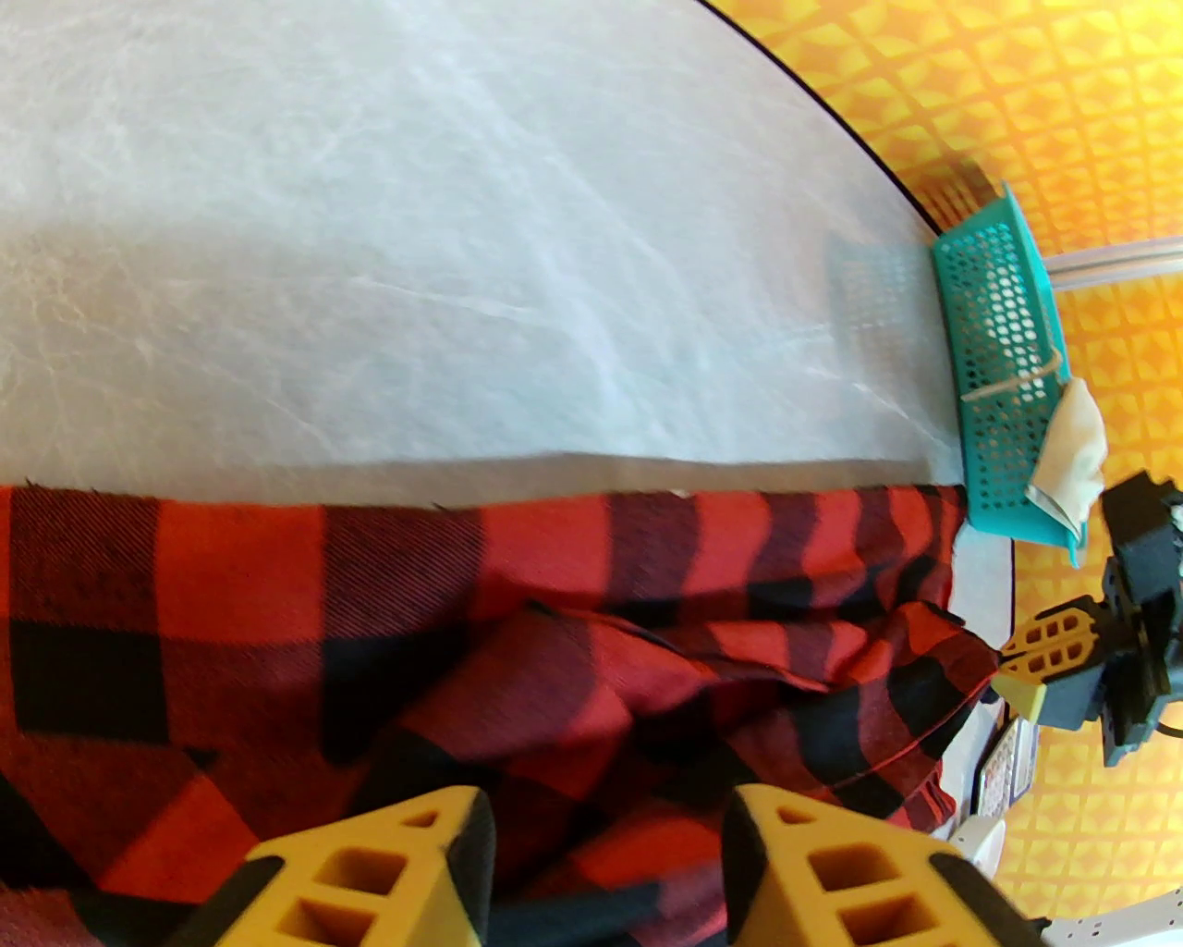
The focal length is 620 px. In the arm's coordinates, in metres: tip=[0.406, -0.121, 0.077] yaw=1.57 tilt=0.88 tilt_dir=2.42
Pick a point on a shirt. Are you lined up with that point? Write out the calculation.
Shirt: at (462, 630)
Going straight down, the gripper lands at: (436, 728)
Offset right in the image ≈ 0.014 m
Offset up in the image ≈ 0.021 m
Image right, in the arm's axes = (cos(yaw), sin(yaw)) = (cos(1.57), sin(1.57)) = (0.001, 1.000)
Image up, in the arm's axes = (-sin(yaw), cos(yaw)) = (-1.000, 0.001)
Move = offset right * image right + offset up * image up = 0.014 * (0.001, 1.000) + 0.021 * (-1.000, 0.001) = (-0.021, 0.014) m
New position = tip + move = (0.406, -0.121) + (-0.021, 0.014) = (0.385, -0.107) m
Length of the move = sqrt((-0.021)^2 + 0.014^2) = 0.025 m
Lined up (within 0.02 m)? 0.025 >= 0.02, so no
